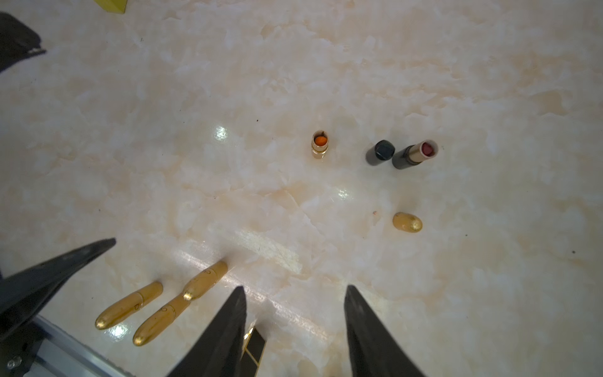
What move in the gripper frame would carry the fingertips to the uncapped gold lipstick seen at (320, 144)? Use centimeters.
Move the gripper 2.3 cm right, 2.5 cm up and 13.9 cm forward.
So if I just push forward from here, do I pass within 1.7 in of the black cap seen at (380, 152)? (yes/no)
No.
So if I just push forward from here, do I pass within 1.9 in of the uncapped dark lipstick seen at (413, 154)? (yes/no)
No.
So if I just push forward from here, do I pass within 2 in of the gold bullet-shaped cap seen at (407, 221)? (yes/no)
No.
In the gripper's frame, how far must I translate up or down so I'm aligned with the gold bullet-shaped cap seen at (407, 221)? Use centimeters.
Go 4.6 cm down.
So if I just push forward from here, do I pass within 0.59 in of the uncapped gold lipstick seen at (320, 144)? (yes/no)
No.
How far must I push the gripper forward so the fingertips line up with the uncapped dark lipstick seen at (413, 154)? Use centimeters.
Around 13.4 cm forward.
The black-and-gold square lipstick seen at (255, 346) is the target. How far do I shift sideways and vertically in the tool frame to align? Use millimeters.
Shift 45 mm left and 167 mm down.
